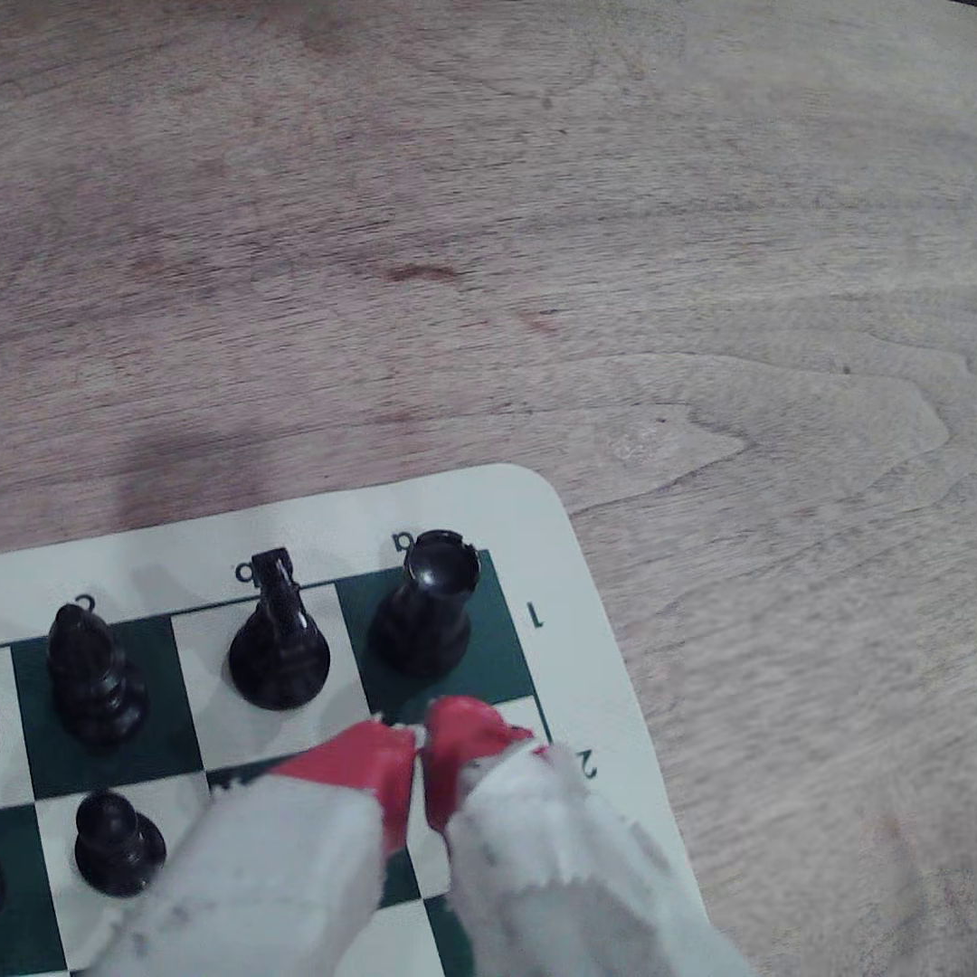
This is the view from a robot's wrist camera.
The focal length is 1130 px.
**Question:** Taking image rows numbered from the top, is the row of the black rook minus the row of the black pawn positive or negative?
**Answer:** Negative.

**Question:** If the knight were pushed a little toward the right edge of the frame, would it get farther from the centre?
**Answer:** No.

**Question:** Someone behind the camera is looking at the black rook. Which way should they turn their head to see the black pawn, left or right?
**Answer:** Left.

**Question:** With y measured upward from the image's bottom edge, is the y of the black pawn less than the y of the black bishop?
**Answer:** Yes.

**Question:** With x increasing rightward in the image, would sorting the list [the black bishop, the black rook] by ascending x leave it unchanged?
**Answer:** Yes.

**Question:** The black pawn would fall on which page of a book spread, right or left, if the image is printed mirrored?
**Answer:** Right.

